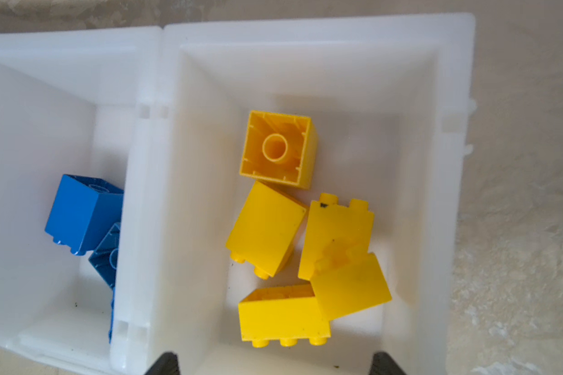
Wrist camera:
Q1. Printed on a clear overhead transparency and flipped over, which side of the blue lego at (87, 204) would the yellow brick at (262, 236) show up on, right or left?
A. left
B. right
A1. A.

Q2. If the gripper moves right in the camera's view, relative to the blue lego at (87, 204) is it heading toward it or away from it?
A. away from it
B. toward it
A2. A.

